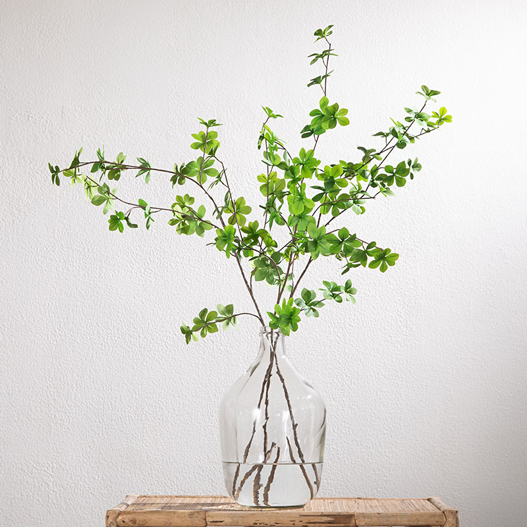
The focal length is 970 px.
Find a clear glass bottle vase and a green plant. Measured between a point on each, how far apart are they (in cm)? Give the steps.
Clear glass bottle vase: pixel (272, 431), depth ≈ 191.0 cm
Green plant: pixel (282, 203), depth ≈ 199.6 cm
Offset in the image plane ≈ 45.7 cm
Depth offset = 199.6 − 191.0 = 8.6 cm
Straight-line distance = √(offset in the image plane² + depth offset²) = √(45.7² + 8.6²) = 46.5 cm
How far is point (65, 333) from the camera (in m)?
2.63
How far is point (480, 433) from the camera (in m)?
2.60
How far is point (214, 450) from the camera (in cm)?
258.6
